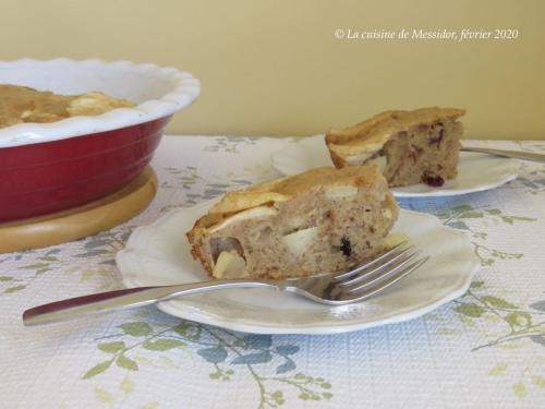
**Question:** Which is bigger, really: the white ceramic plate near (290, 310) or the fork handle near (128, 299)?
**Answer:** I'd go with the white ceramic plate.

**Question:** Give me a length estimate for the silver fork near (307, 288). [cm]
**Answer:** 19.4 cm or so.

**Question:** Tell me the distance from the viewpoint to the white ceramic plate near (290, 310). [cm]
**Answer:** Somewhere near 45.8 cm.

